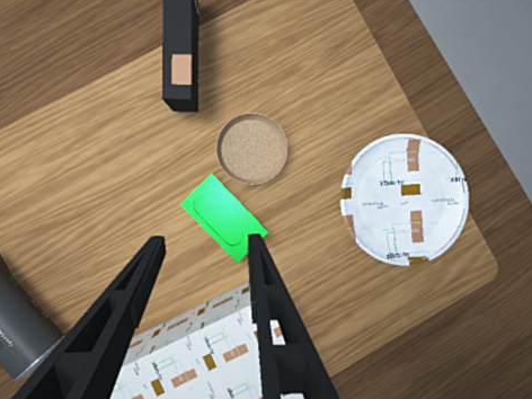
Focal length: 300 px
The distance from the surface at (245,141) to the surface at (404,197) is 204 mm.
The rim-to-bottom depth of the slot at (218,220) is 7 mm.
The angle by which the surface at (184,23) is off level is 0°.
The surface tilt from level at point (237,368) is 0°.
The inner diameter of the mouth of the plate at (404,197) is 147 mm.
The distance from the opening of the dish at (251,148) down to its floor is 10 mm.
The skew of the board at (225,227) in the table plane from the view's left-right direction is 46°.
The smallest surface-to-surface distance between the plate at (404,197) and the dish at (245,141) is 72 mm.
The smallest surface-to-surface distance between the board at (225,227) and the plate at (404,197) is 89 mm.
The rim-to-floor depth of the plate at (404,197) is 8 mm.
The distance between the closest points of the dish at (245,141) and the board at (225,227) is 11 mm.
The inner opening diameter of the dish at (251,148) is 81 mm.
